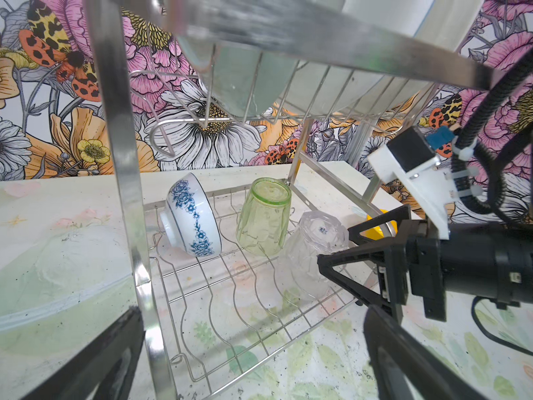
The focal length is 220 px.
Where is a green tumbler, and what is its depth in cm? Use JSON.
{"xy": [264, 218], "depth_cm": 31.9}
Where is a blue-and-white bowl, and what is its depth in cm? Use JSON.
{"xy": [188, 220], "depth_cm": 27.4}
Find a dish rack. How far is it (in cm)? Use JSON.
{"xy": [297, 25], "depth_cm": 5.9}
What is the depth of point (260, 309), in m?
0.341
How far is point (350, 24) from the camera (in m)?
0.066
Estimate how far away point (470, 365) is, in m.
0.337
